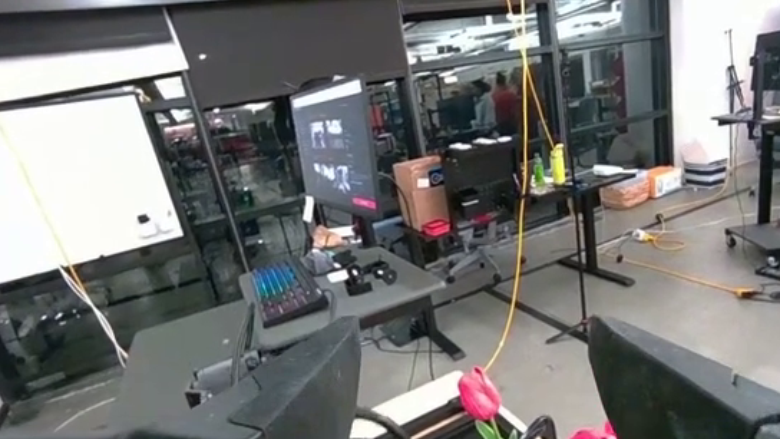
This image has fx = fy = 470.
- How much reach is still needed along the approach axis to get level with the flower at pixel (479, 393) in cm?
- 27.1 cm
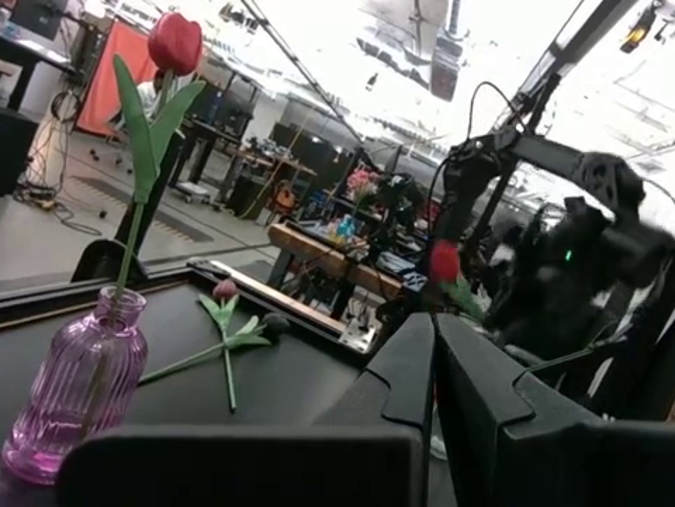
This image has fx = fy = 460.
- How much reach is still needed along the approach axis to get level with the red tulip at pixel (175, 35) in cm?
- 26.3 cm
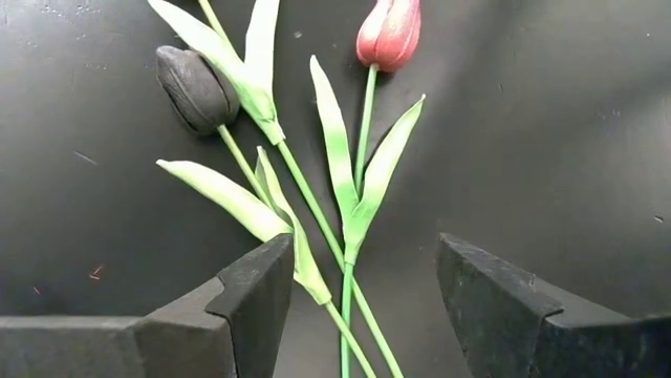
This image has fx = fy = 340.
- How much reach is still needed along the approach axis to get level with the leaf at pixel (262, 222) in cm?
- 6.8 cm
